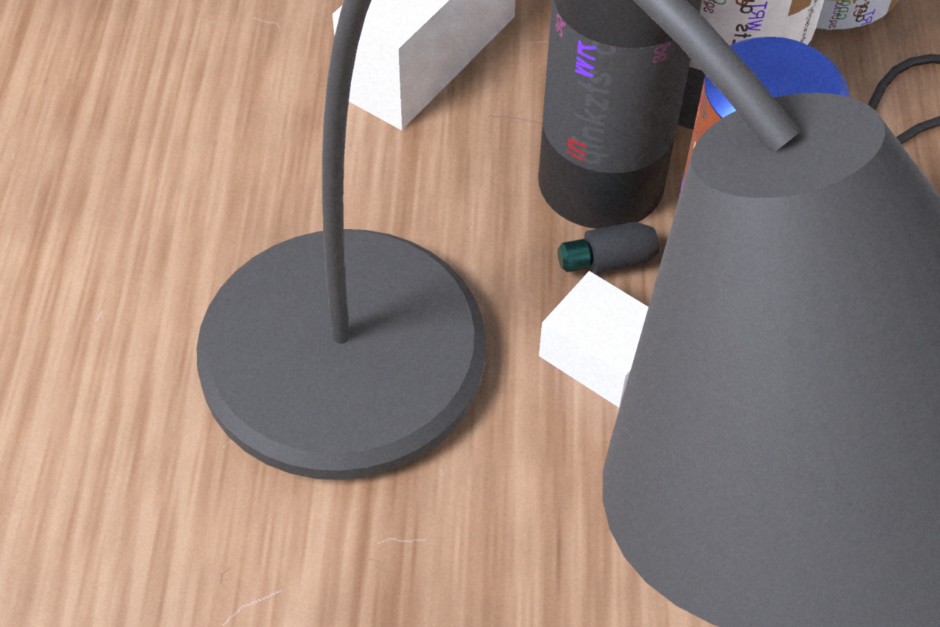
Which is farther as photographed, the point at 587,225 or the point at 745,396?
the point at 587,225

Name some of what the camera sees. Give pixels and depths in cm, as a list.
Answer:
- block [595, 336]: 56.8 cm

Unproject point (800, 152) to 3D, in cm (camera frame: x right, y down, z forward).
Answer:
(6.8, -3.3, 28.3)

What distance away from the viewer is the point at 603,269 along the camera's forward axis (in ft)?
1.993

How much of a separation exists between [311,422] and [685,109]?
9.63 inches

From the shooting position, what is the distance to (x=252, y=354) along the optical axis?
57.0 centimetres

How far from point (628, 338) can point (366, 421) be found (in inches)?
4.46

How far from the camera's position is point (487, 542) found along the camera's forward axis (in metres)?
0.542

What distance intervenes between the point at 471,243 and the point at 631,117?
0.100 m

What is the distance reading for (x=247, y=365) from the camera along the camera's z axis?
567 mm

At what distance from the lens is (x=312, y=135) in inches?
26.11

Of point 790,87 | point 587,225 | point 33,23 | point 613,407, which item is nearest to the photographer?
point 790,87

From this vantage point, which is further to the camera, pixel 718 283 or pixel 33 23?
pixel 33 23

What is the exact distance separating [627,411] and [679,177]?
0.339m

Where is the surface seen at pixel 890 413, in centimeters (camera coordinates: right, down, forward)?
(8.6, 2.0, 28.0)

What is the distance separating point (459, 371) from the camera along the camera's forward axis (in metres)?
0.566

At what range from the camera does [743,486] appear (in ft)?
0.962

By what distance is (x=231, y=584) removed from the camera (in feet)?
1.742
